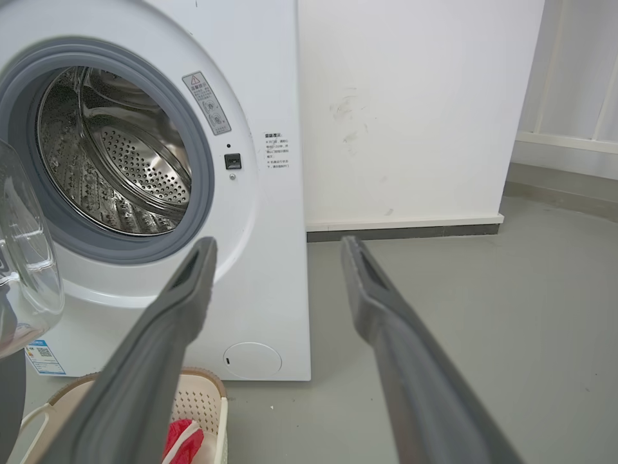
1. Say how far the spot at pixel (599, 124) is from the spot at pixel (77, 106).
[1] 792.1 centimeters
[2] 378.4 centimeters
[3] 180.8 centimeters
[3]
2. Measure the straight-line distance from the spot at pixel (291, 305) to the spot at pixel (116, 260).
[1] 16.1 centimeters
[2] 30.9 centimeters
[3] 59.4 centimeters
[2]
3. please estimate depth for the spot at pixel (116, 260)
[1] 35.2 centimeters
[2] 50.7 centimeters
[2]
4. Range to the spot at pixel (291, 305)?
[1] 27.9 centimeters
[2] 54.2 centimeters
[2]
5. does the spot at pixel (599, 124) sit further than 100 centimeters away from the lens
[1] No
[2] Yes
[2]
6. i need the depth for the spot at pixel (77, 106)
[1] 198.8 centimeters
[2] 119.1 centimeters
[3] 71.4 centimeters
[3]
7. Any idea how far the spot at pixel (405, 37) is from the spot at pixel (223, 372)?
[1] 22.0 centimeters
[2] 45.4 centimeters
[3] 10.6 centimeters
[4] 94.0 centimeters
[4]
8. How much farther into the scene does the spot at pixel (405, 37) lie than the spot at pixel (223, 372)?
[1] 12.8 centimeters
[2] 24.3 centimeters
[2]
